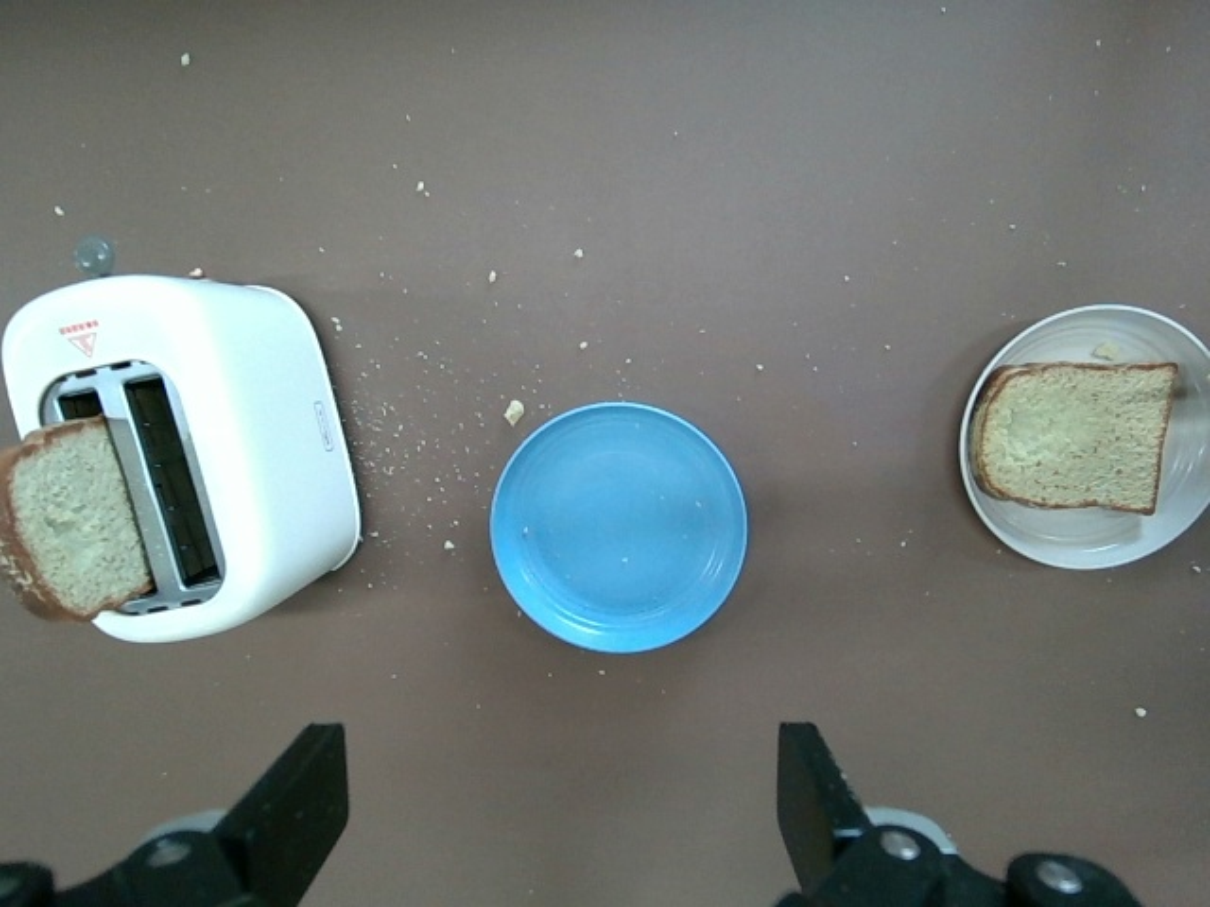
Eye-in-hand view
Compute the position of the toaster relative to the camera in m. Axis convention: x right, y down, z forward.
[-0.237, -0.051, 0.423]
